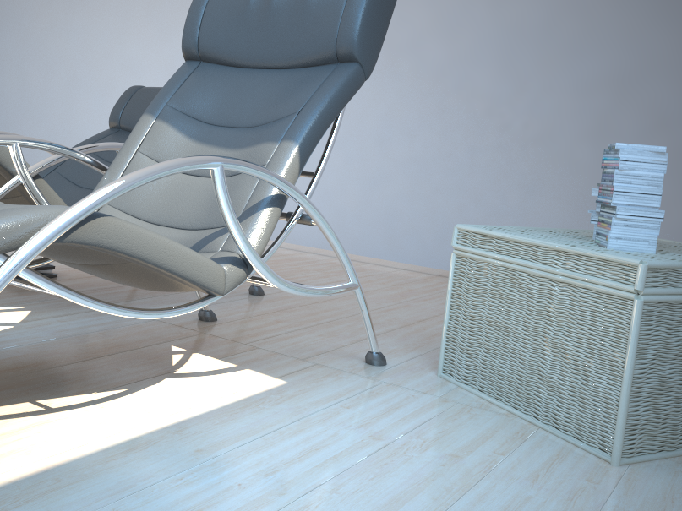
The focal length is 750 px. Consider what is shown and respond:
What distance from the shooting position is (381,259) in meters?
4.97

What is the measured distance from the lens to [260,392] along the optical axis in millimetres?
2163

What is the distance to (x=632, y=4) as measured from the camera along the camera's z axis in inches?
161

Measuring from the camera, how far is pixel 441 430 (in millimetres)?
2011

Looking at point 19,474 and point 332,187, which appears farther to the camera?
point 332,187

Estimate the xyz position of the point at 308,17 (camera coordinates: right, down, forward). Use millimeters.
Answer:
(-104, -750, 2335)

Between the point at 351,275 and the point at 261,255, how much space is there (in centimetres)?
44

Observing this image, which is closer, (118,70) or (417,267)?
(417,267)

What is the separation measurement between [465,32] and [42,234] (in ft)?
12.3

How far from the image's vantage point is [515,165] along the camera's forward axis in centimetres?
447

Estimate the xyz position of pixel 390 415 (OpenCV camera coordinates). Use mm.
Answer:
(137, 440, 2087)

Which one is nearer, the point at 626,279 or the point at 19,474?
the point at 19,474

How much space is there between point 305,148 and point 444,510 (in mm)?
1035

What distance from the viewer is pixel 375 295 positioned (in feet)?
12.7

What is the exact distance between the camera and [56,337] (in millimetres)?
2506

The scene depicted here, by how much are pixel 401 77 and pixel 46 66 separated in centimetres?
355

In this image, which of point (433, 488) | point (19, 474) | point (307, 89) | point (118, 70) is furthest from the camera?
point (118, 70)

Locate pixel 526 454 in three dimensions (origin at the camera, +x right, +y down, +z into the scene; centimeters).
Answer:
(46, 50, 190)

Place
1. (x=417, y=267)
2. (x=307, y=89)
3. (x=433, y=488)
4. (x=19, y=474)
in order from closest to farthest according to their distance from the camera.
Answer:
(x=19, y=474) → (x=433, y=488) → (x=307, y=89) → (x=417, y=267)

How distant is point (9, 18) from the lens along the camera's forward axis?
681 cm

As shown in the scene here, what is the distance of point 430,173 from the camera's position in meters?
4.75

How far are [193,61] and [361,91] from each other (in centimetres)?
251

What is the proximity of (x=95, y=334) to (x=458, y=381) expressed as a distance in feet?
4.12
